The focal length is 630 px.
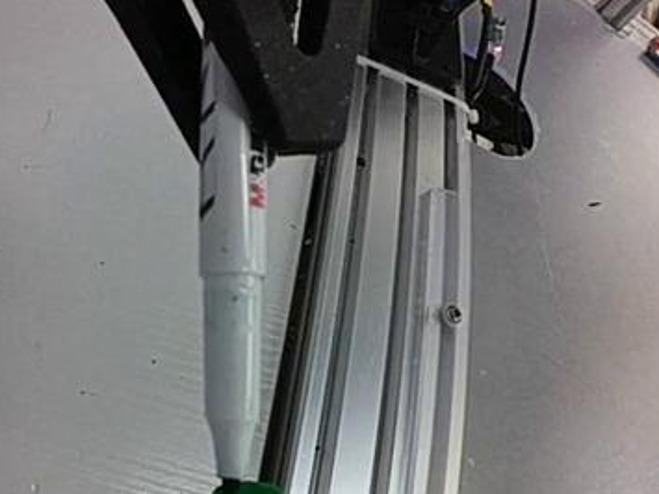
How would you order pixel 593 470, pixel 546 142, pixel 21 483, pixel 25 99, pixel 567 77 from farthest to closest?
1. pixel 567 77
2. pixel 546 142
3. pixel 593 470
4. pixel 25 99
5. pixel 21 483

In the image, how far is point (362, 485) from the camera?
275 millimetres

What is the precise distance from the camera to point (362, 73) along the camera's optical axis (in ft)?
1.346

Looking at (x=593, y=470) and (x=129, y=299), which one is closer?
(x=129, y=299)

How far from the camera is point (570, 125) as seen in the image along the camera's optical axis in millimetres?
496

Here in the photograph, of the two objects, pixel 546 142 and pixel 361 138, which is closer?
pixel 361 138

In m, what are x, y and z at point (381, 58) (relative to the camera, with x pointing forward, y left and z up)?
(0.423, -0.037, 0.129)

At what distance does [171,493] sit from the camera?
0.247m

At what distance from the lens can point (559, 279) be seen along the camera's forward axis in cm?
40.1

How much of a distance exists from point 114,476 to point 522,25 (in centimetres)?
50.1

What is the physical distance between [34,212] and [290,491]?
0.579 ft

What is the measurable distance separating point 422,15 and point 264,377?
0.296 m

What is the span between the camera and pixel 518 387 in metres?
0.345

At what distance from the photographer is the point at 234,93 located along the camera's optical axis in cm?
9.1

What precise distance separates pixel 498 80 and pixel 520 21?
115 millimetres

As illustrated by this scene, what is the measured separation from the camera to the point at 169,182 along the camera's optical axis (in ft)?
1.044

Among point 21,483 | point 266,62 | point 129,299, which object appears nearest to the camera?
point 266,62

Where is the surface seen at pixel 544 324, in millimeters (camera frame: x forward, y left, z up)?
(376, -134, -45)

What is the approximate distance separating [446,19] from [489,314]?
9.06 inches

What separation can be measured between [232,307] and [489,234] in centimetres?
32.2

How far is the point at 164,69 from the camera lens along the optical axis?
0.095 meters

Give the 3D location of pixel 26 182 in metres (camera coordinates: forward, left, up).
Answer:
(0.283, 0.146, 0.034)

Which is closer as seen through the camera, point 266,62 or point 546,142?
point 266,62
